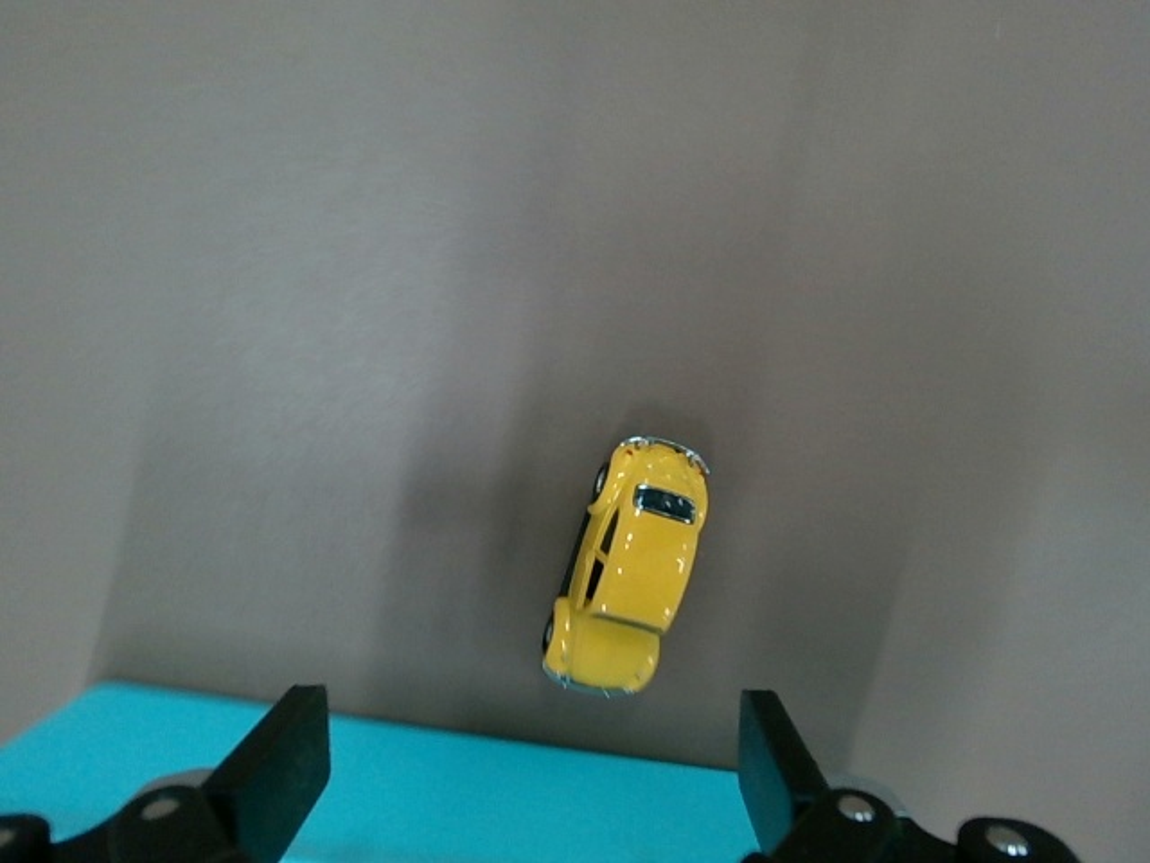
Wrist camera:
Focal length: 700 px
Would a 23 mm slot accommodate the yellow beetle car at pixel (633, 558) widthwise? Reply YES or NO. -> NO
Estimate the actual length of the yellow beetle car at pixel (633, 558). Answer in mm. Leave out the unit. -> 106
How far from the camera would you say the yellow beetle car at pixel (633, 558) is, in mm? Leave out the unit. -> 263
